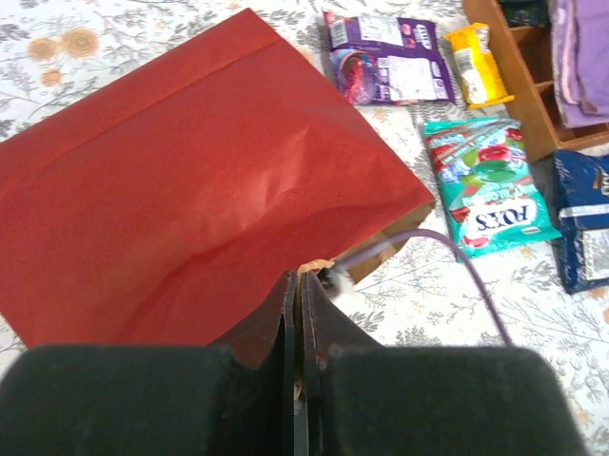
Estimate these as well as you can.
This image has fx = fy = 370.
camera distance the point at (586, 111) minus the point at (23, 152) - 19.6 cm
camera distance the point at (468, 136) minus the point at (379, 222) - 22.6 cm
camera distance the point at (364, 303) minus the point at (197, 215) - 17.2 cm
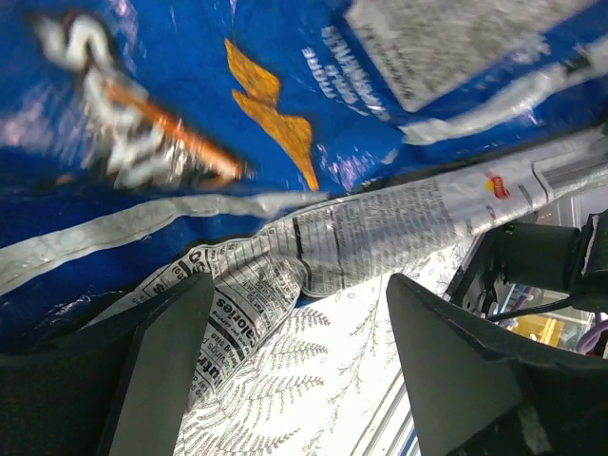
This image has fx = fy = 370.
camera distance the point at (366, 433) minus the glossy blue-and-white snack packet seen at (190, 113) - 12.6 cm
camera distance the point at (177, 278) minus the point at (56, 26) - 2.8 cm
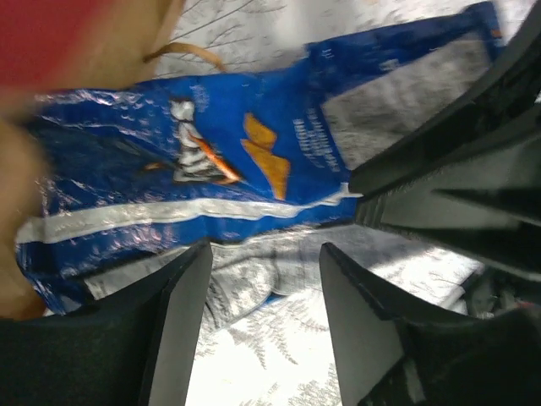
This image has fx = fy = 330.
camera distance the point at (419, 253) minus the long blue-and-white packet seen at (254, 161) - 13.8 cm
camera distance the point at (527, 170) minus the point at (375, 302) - 4.5 cm
